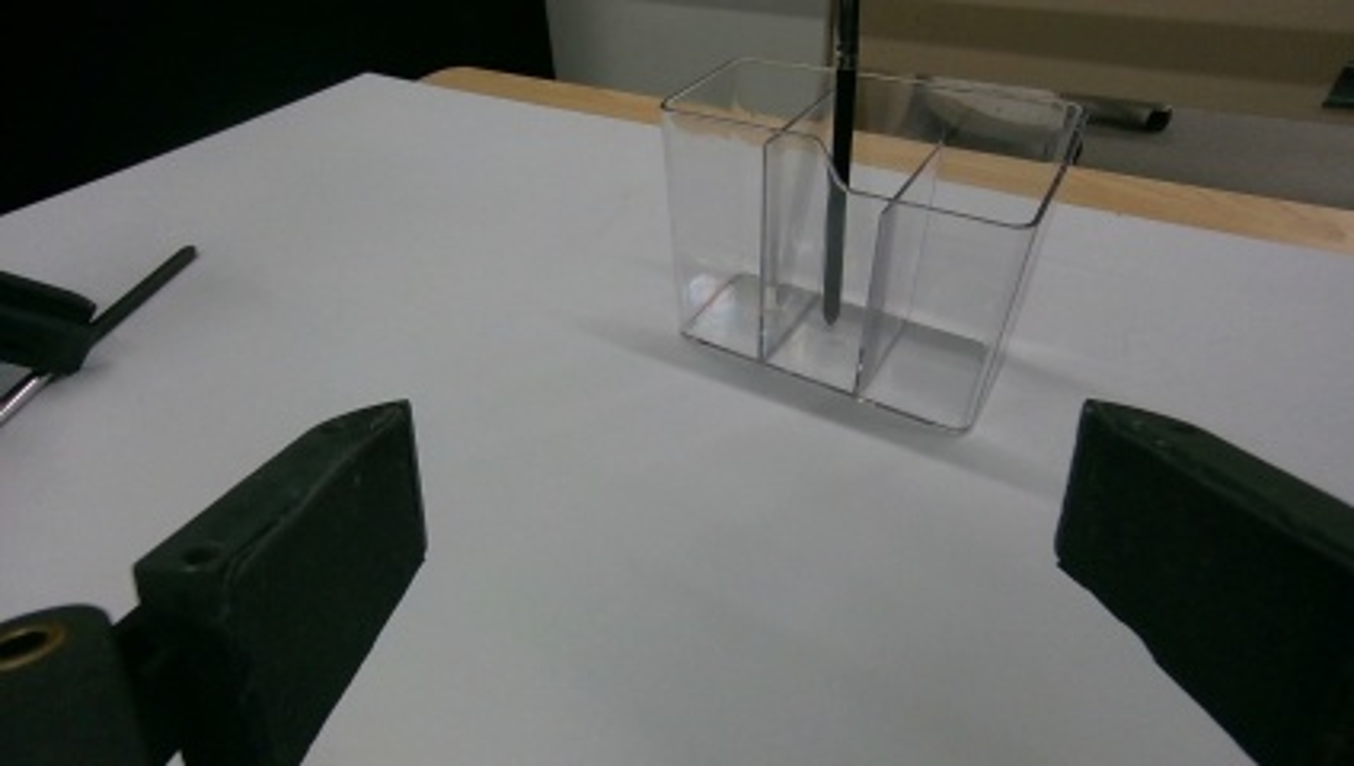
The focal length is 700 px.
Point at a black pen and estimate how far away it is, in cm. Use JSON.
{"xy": [835, 215], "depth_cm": 22.3}
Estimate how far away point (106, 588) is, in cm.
22.5
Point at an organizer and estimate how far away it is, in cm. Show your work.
Pixel: (966, 145)
Edges: (666, 143), (1026, 274)
Span in pixels = sqrt((1026 - 666)^2 + (274 - 143)^2) = 383 px
Physical span: about 12.6 cm
Depth = focal length * physical span / span in pixels = 700 * 12.6 / 383 = 23.0 cm
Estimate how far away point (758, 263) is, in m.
0.255
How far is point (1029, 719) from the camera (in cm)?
17.7
